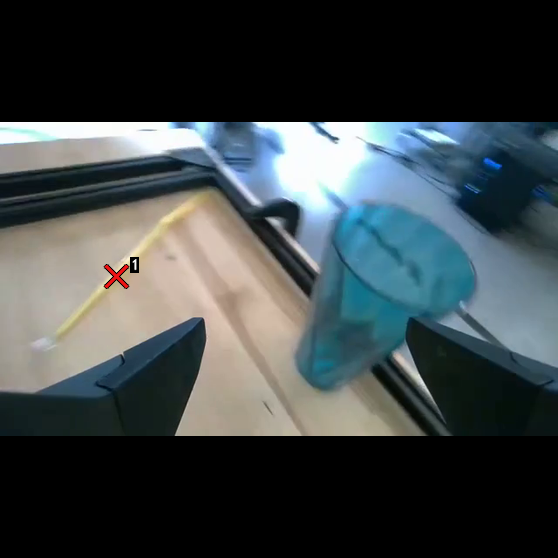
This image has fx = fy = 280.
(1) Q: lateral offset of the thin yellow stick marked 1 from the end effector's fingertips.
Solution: 190 millimetres to the left
